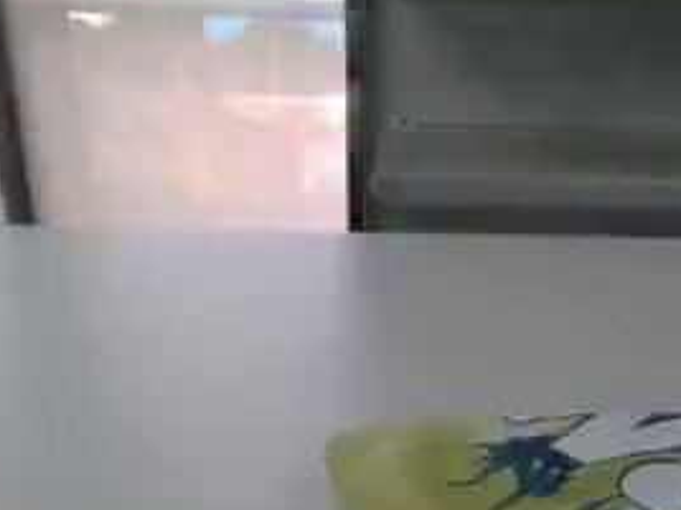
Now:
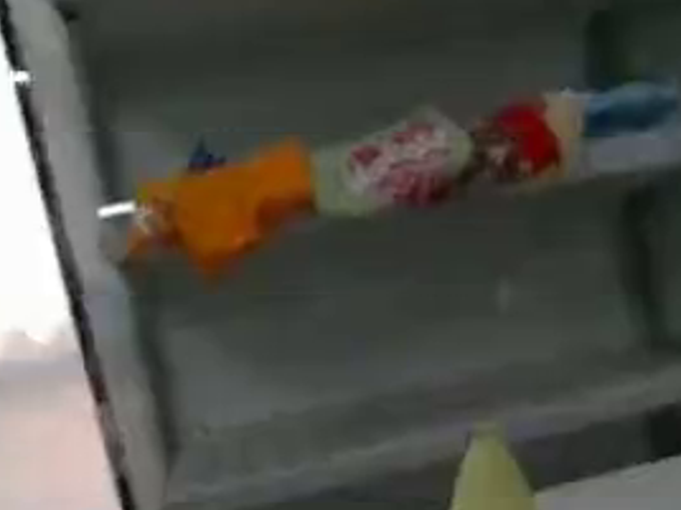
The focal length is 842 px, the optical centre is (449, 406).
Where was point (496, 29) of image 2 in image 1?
out of view
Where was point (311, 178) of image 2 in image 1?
out of view
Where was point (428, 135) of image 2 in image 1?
out of view
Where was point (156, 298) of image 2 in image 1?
out of view
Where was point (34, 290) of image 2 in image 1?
out of view
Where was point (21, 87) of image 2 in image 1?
out of view
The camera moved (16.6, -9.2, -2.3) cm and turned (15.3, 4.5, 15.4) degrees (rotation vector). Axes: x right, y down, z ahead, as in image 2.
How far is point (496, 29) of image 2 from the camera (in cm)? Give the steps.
Match in image 1: out of view, so can't triangulate
Estimated depth ≈ 153.5 cm
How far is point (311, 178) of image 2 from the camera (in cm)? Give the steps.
Match in image 1: out of view, so can't triangulate
Estimated depth ≈ 111.7 cm
